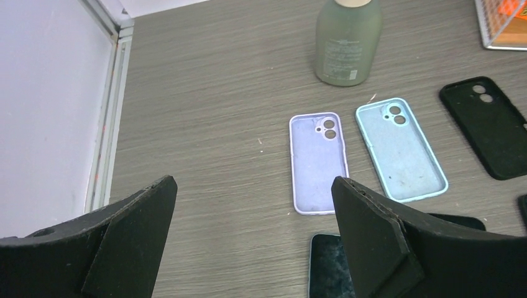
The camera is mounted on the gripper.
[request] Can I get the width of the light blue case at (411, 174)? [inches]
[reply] 3.2
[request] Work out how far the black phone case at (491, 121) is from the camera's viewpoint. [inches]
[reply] 14.6
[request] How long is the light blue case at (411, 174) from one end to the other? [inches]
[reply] 6.0
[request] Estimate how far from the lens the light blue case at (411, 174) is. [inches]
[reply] 14.0
